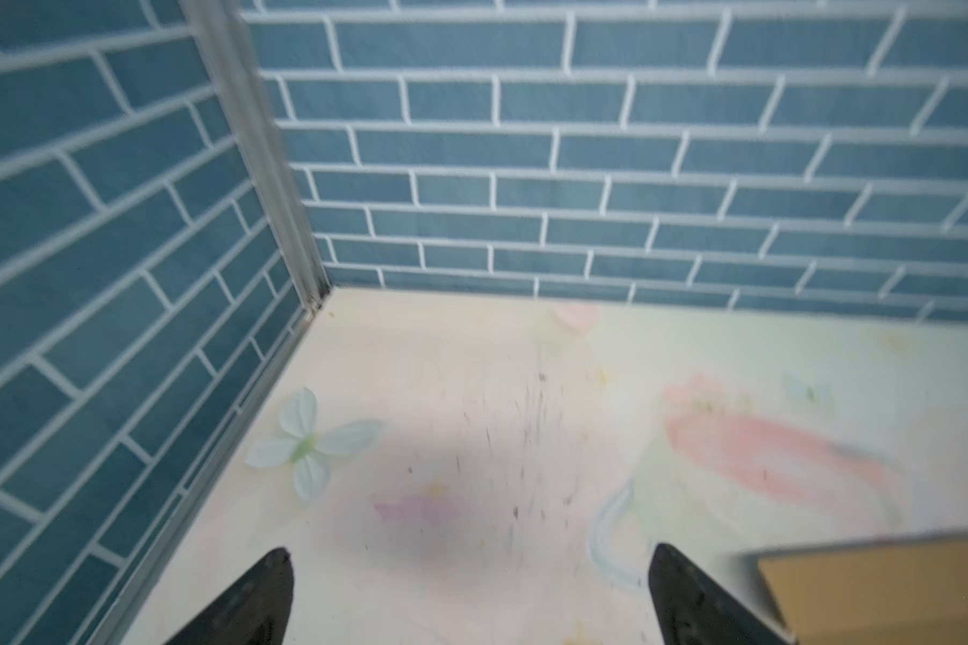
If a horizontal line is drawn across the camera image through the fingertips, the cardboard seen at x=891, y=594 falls below it.
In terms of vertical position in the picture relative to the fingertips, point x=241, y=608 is further down.
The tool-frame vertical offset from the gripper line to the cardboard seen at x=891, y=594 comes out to 154 millimeters down.
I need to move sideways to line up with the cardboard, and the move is 286 millimeters right.
